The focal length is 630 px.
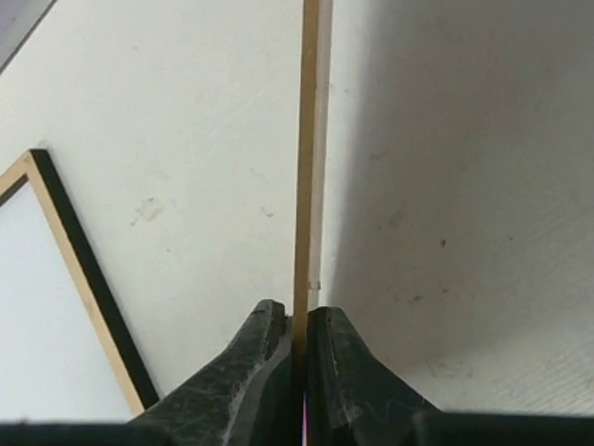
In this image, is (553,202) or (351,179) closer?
(553,202)

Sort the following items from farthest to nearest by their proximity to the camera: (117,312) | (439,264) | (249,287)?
1. (117,312)
2. (249,287)
3. (439,264)

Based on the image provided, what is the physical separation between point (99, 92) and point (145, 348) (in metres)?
0.22

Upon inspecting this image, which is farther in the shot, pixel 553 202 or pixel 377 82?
pixel 377 82

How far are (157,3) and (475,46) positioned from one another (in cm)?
26.0

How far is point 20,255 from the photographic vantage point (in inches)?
23.79

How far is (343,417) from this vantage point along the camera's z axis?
0.259 ft

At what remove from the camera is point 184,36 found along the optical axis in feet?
1.62

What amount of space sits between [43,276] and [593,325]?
18.63 inches

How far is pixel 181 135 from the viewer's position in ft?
1.65

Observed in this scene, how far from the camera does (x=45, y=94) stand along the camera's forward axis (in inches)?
22.67

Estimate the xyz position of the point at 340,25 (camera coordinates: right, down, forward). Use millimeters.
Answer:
(30, -134, 427)

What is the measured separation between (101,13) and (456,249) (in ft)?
1.17

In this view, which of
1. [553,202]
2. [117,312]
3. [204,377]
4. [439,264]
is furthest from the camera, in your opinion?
[117,312]

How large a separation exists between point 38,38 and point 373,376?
0.57 metres

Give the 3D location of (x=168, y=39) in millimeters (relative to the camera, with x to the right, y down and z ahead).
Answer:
(-101, -145, 501)

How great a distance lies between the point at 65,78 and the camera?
0.56m

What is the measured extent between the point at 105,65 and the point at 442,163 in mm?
305

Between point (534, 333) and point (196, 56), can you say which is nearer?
point (534, 333)

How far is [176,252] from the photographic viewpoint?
1.690 ft

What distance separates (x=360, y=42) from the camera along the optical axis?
16.59 inches

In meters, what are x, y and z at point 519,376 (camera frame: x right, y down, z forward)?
(0.140, 0.096, 0.385)

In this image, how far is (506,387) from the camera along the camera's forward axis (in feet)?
1.28
